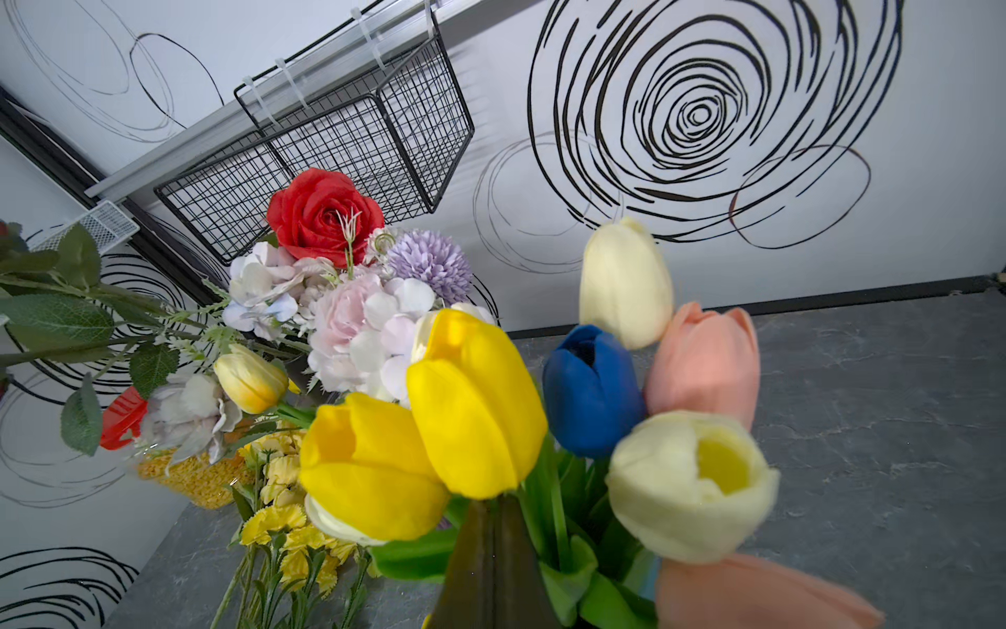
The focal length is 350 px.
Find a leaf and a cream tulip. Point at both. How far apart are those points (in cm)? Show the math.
Leaf: pixel (81, 409), depth: about 21.3 cm
Cream tulip: pixel (693, 483), depth: about 7.4 cm
Difference across the image: about 29.3 cm
Depth difference = 21.3 - 7.4 = 13.9 cm
Total distance = sqrt(difference across the image^2 + depth difference^2) = sqrt(29.3^2 + 13.9^2) = 32.4 cm
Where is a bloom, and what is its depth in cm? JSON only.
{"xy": [626, 293], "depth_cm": 11.6}
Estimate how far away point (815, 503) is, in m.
0.31
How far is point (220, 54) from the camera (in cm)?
42.0
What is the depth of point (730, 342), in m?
0.10
